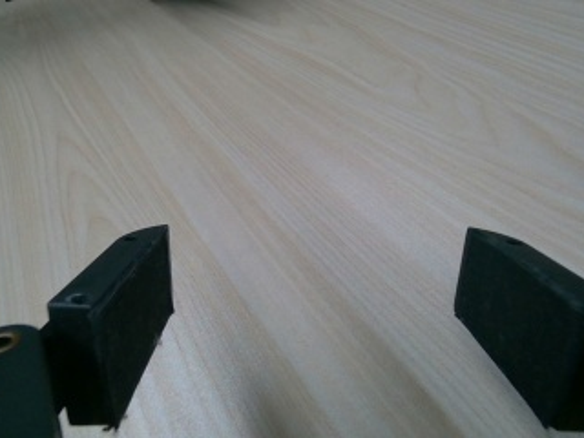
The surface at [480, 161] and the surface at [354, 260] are 7.3 cm apart.
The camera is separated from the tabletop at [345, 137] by 19.4 cm.
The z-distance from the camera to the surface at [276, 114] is 21.5 cm.
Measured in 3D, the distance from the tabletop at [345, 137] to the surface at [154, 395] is 13.8 cm.
